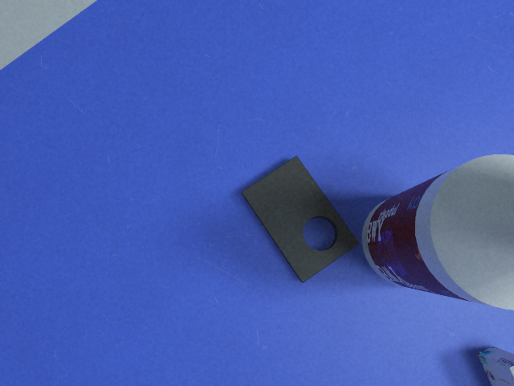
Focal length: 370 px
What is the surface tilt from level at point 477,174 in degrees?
58
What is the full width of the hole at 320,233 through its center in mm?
25
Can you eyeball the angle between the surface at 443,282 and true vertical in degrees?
0
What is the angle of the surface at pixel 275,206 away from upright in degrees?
90
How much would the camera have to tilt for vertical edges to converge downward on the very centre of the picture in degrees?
10
